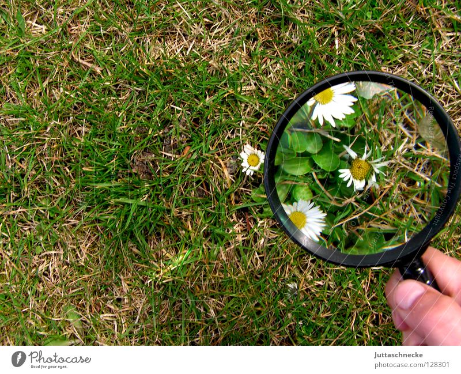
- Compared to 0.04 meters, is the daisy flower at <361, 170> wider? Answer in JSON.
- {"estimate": false}
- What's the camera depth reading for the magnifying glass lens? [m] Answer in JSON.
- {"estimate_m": 0.243}
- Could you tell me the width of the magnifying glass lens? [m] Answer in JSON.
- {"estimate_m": 0.079}
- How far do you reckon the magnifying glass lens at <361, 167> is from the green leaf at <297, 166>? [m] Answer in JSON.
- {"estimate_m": 0.030}
